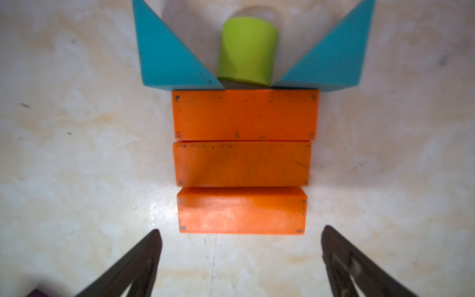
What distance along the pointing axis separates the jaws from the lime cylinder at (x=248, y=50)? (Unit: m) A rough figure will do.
about 0.04 metres

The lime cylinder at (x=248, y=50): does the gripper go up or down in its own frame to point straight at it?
up

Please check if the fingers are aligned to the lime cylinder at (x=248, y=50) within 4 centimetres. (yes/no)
no

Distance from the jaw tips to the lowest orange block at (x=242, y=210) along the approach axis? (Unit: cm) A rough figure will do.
about 2 centimetres

